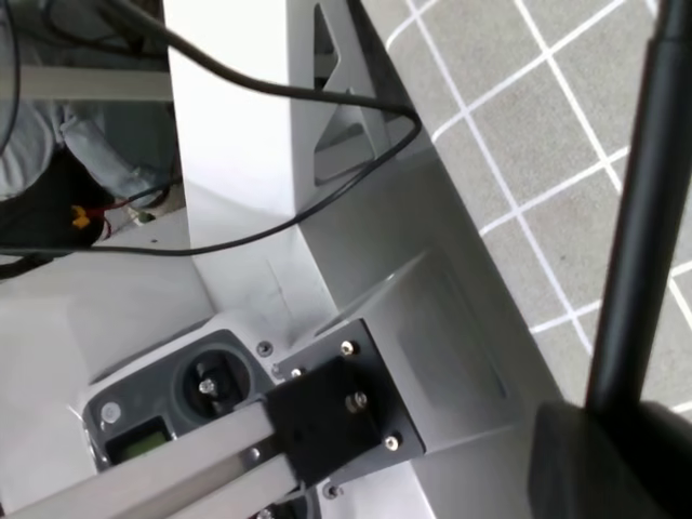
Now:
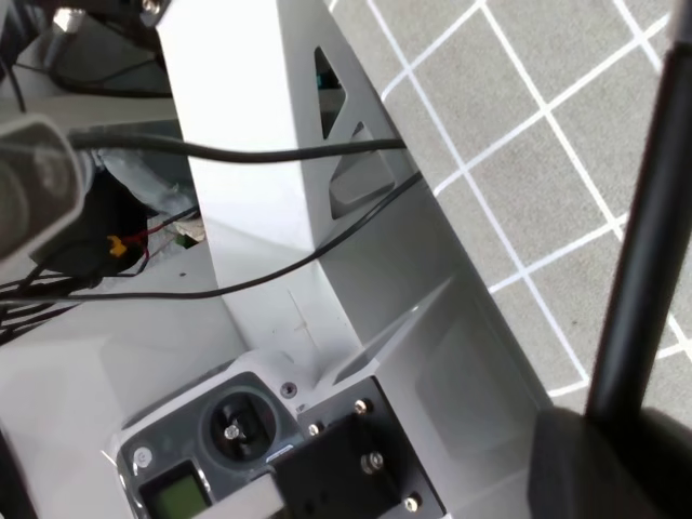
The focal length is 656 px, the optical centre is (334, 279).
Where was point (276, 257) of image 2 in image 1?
[254, 223]
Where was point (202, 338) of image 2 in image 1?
[172, 304]
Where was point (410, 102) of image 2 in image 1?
[415, 47]
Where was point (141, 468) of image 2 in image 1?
[108, 423]
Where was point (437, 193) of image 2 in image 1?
[435, 137]
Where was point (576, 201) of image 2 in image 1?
[572, 141]
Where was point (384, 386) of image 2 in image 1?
[371, 329]
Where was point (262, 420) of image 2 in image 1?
[236, 377]
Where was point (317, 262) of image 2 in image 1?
[297, 227]
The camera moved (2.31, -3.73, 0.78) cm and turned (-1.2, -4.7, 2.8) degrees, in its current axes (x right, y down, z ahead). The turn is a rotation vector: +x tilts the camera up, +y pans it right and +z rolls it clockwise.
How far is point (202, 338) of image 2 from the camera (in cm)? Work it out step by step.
In image 1: (172, 304)
Lens distortion: small
Without the rotation = (172, 304) rotated by (1.2, 4.7, -2.8) degrees = (229, 296)
Disparity in y = 296 - 338 = -42 px
Pixels from centre = 296 - 279 = 17 px
Depth = (focal length * move down - pixels from centre * move ahead) / disparity = (656 * (-3.73) - 17 * 0.78) / (-42) = (-2446.88 - 13.26) / (-42) = -2460.14 / (-42) = 58.6 cm
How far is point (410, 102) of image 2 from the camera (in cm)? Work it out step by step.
In image 1: (415, 47)
Lens distortion: small
Without the rotation = (415, 47) rotated by (1.2, 4.7, -2.8) degrees = (459, 23)
Disparity in y = 23 - 102 = -79 px
Pixels from centre = 23 - 279 = -256 px
Depth = (focal length * move down - pixels from centre * move ahead) / disparity = (656 * (-3.73) - (-256) * 0.78) / (-79) = (-2446.88 - (-199.68)) / (-79) = -2247.2 / (-79) = 28.4 cm
